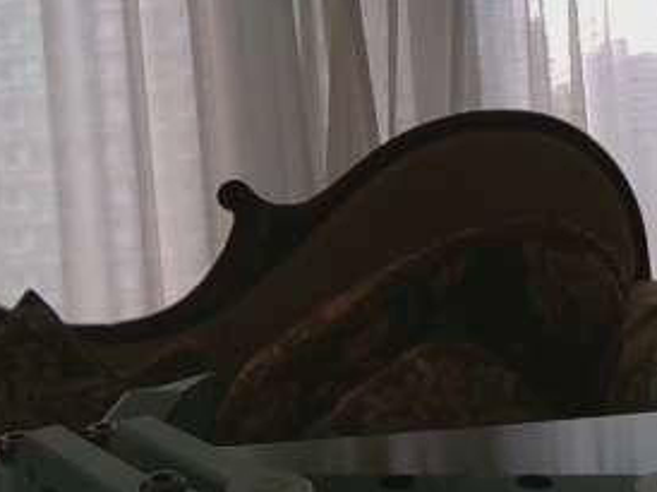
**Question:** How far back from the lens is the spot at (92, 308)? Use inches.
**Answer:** 95.7in

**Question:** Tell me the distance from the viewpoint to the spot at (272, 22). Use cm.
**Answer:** 238.7cm

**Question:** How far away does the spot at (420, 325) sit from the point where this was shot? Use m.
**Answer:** 1.560m

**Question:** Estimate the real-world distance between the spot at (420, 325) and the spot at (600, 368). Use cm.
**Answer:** 29.9cm

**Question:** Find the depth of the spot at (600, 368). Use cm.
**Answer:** 150.5cm

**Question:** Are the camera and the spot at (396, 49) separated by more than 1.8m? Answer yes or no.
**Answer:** yes

